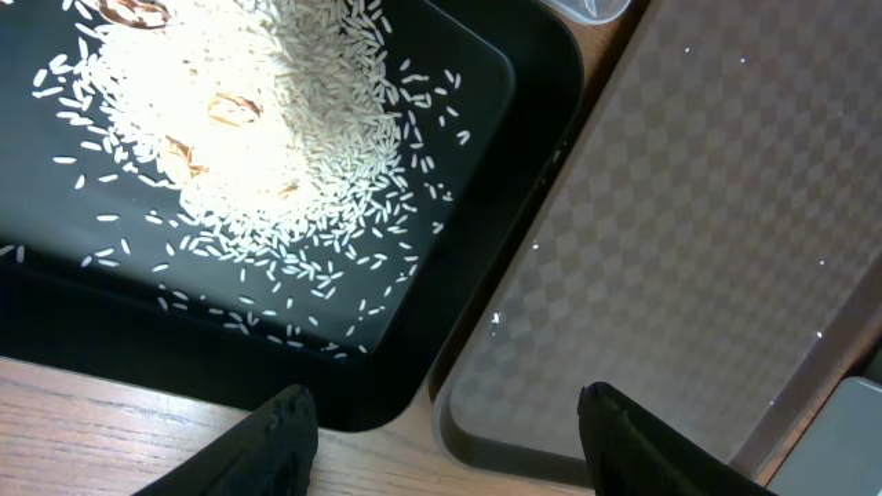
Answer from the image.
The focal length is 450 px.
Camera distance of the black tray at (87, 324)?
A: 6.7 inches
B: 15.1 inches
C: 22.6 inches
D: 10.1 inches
A

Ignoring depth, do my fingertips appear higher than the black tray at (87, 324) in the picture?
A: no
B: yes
A

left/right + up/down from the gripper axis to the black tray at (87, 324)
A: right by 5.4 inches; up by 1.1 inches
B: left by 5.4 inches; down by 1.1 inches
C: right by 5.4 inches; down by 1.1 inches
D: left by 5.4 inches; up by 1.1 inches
B

